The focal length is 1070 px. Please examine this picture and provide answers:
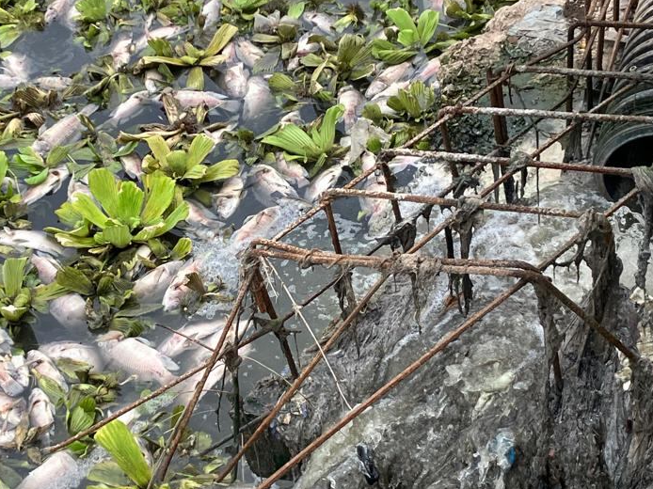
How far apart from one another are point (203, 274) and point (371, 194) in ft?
6.16

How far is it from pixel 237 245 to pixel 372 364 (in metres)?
1.39

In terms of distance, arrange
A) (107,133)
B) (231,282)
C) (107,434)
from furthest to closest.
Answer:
(107,133) > (231,282) > (107,434)

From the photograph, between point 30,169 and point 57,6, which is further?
point 57,6

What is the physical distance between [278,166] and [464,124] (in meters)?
1.18

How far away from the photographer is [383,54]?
7.15 m

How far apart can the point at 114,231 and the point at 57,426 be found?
4.03ft

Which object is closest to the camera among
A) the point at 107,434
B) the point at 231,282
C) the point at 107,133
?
the point at 107,434

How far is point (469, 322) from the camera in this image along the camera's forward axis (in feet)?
11.7

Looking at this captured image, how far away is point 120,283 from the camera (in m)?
5.92

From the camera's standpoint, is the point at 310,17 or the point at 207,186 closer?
the point at 207,186

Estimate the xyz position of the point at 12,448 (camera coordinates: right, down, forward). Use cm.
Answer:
(-151, 98, 513)

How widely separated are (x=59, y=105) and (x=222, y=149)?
4.31 feet

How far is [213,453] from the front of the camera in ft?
16.4

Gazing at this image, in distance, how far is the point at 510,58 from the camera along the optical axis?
6.78 metres

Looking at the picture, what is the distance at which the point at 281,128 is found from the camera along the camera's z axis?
674cm

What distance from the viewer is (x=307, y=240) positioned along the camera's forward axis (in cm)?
612

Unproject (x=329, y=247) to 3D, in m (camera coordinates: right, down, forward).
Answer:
(0.02, 0.02, 6.06)

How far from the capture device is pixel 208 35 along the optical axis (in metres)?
7.64

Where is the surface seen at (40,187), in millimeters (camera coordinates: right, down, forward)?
(-1772, -353, 6598)

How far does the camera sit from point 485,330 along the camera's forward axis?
511cm

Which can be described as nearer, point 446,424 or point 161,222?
point 446,424

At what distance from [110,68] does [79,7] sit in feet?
2.50
